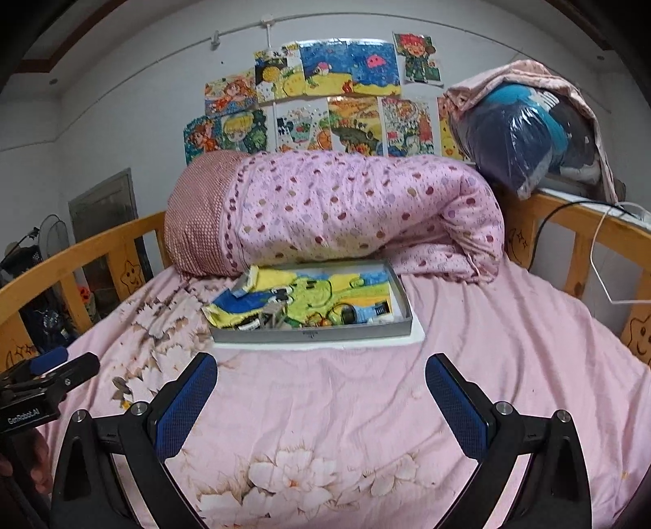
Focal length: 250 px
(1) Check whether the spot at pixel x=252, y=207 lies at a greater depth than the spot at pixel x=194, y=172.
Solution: no
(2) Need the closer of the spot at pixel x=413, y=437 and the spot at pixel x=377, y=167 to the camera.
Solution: the spot at pixel x=413, y=437
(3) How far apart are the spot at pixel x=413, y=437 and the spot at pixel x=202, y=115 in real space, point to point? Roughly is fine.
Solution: 155 centimetres
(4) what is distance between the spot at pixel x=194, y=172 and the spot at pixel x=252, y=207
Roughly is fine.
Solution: 31 centimetres
